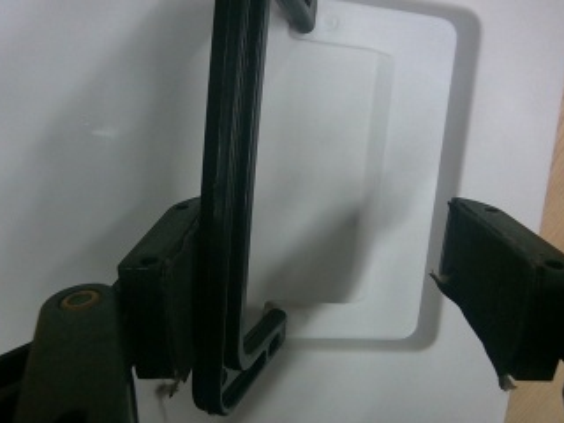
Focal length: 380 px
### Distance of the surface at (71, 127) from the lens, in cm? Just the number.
11.4

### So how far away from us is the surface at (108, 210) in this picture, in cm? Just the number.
10.9

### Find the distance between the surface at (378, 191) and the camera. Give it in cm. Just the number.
12.6

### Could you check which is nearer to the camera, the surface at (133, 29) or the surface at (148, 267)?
surface at (148, 267)

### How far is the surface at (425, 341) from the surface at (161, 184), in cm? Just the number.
10.2

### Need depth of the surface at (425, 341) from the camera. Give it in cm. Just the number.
13.2

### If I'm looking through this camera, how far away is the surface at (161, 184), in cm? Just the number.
10.3

